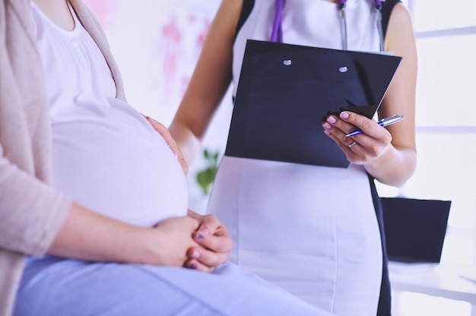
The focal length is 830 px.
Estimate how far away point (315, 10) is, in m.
1.544
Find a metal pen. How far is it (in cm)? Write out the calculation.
Location: (380, 123)
Edges: (345, 136), (404, 115)
Size in pixels = sqrt((404 - 345)**2 + (136 - 115)**2) = 63 px
Actual size ~ 10.3 cm
Depth = focal length * actual size / size in pixels = 830 * 10.3 / 63 = 135.7 cm
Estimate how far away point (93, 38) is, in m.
1.281
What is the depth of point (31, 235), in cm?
97.3
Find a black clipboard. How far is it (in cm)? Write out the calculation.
Location: (301, 100)
Edges: (228, 134), (400, 58)
Size in pixels = sqrt((400 - 228)**2 + (134 - 58)**2) = 188 px
Actual size ~ 30.7 cm
Depth = focal length * actual size / size in pixels = 830 * 30.7 / 188 = 135.5 cm
